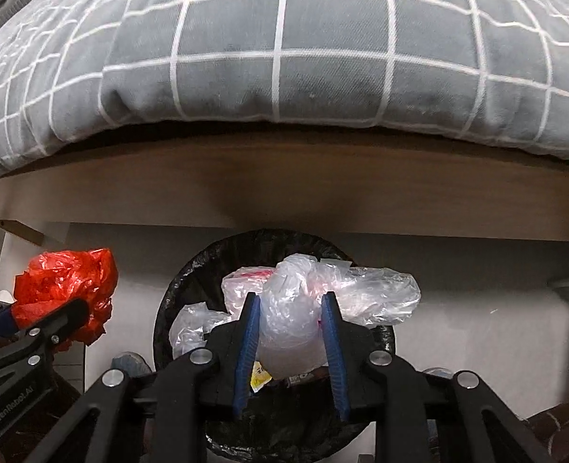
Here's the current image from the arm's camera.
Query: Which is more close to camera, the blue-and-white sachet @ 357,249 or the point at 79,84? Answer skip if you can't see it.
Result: skip
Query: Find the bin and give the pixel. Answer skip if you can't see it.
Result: 172,301
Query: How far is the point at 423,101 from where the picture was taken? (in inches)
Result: 4.5 inches
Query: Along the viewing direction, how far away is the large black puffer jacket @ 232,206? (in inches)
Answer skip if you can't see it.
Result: skip
